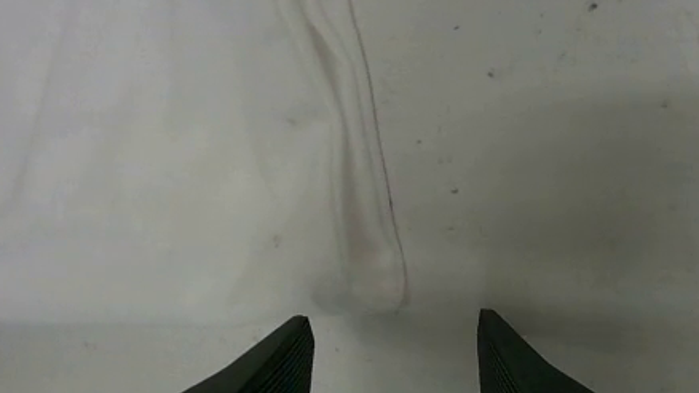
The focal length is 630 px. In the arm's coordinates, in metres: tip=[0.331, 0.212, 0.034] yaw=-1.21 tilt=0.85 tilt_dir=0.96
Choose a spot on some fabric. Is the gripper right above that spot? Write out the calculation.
Fabric: at (141, 142)
Where the gripper would land: (424, 311)
Gap right in the picture: about -0.105 m
Gap up in the picture: about 0.042 m
Picture right, in the arm's axes = (cos(yaw), sin(yaw)) = (cos(-1.21), sin(-1.21)) = (0.353, -0.936)
Picture up, in the arm's axes = (-sin(yaw), cos(yaw)) = (0.936, 0.353)
Move = gap right * picture right + gap up * picture up = -0.105 * (0.353, -0.936) + 0.042 * (0.936, 0.353) = (0.002, 0.113) m
New position = tip + move = (0.331, 0.212) + (0.002, 0.113) = (0.333, 0.325) m
Length of the move = sqrt(0.002^2 + 0.113^2) = 0.113 m
Lined up (within 0.02 m)? 0.113 >= 0.02, so no
